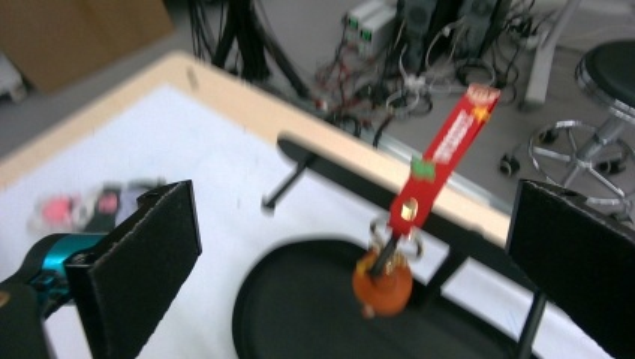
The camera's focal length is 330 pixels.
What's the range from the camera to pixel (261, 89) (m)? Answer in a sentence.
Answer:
The depth of pixel (261, 89) is 1.48 m.
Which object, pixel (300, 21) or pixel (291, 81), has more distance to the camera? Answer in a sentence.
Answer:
Looking at pixel (300, 21) and pixel (291, 81), the one further back is pixel (300, 21).
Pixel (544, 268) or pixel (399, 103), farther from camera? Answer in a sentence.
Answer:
Looking at pixel (544, 268) and pixel (399, 103), the one further back is pixel (399, 103).
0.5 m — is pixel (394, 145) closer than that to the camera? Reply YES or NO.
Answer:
NO.
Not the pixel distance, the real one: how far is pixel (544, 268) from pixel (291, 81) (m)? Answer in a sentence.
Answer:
The distance from pixel (544, 268) to pixel (291, 81) is 1.37 m.
